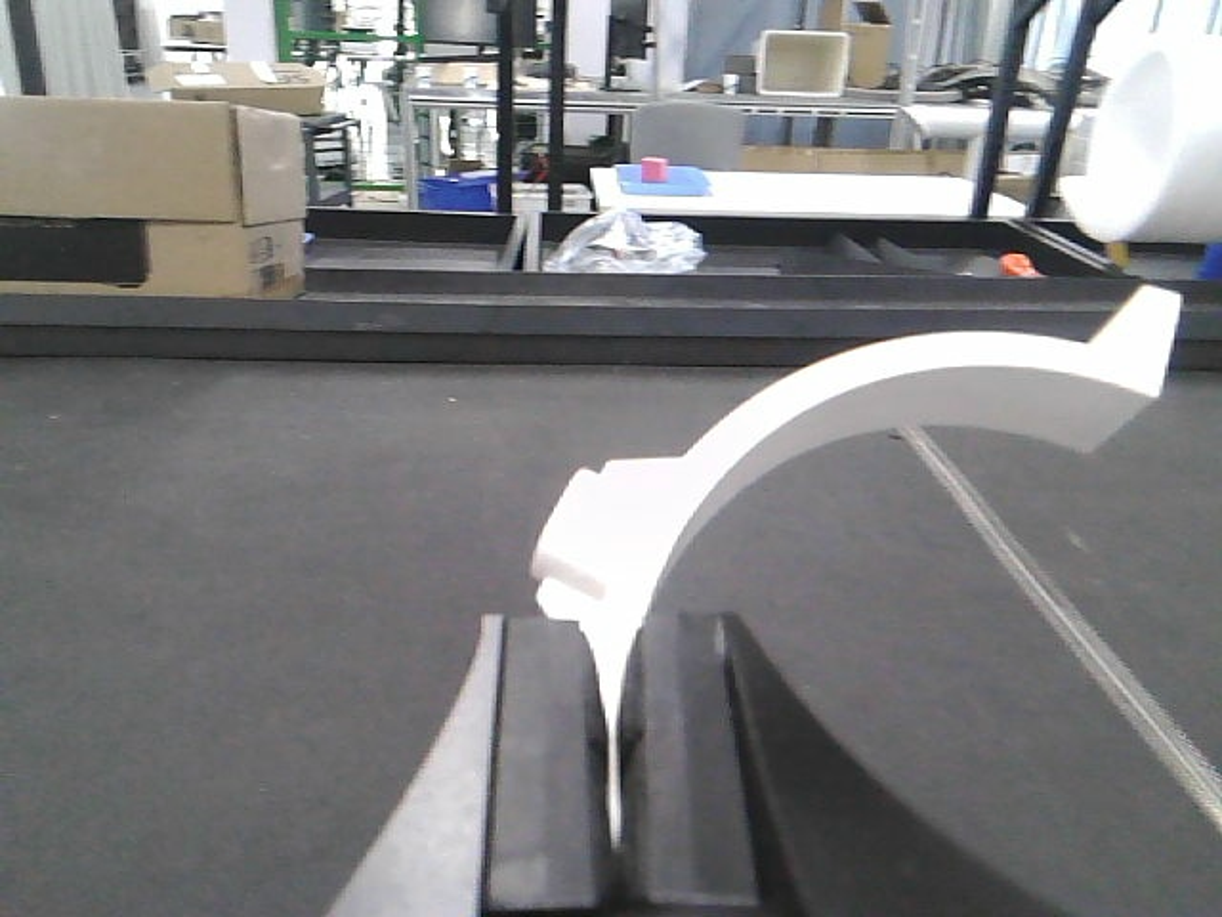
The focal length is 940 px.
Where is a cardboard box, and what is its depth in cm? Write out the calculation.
Pixel: (79, 157)
Opposite edges: (150, 218), (154, 102)
Size in the image = sqrt((154 - 150)^2 + (218 - 102)^2) = 116 px
Actual size ≈ 12.9 cm
Distance from the camera = focal length * actual size / size in the image = 940 * 12.9 / 116 = 104.5 cm
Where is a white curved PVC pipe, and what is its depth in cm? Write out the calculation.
Pixel: (1152, 182)
Opposite edges: (1140, 54), (1140, 239)
Size in the image = 239 - 54 = 185 px
Actual size ≈ 25.3 cm
Distance from the camera = focal length * actual size / size in the image = 940 * 25.3 / 185 = 128.6 cm
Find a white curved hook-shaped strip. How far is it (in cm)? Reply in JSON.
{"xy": [625, 520], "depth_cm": 16.6}
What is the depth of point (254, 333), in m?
1.121
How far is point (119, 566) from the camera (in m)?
0.734
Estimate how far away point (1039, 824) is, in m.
0.524
